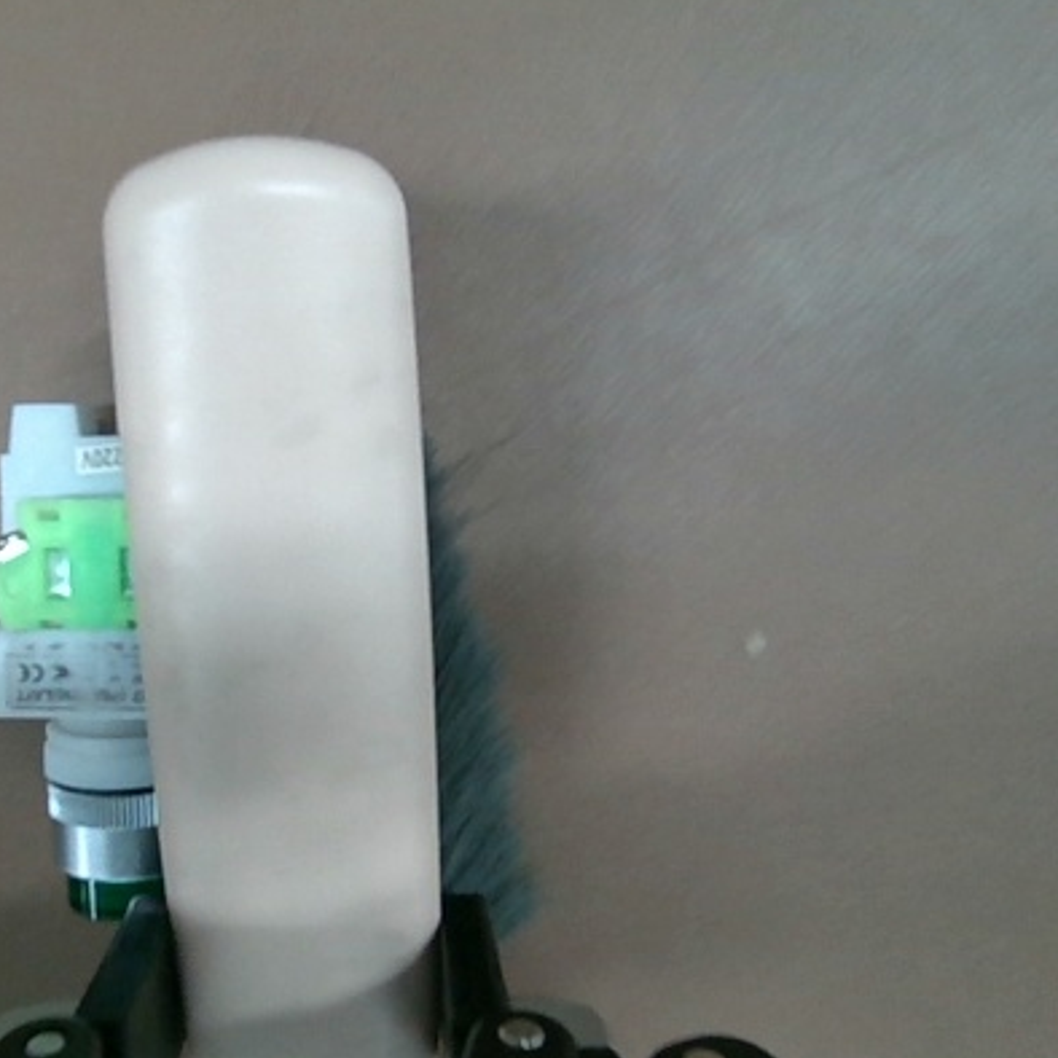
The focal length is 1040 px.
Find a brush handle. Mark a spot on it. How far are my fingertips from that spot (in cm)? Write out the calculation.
Where the fingertips would meet: pixel (308, 949), depth ≈ 16.4 cm
Brush handle: pixel (259, 272), depth ≈ 12.1 cm
Forward = object depth − fingertip depth = 12.1 − 16.4 = -4.3 cm
Right of the fingertips ≈ -0.3 cm
Down from the fingertips ≈ -9.4 cm
Total distance = √(forward² + right² + down²) = √((-4.3)² + (-0.3)² + (-9.4)²) = 10.3 cm
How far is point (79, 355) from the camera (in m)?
0.182
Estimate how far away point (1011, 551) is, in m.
0.169
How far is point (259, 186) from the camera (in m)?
0.120
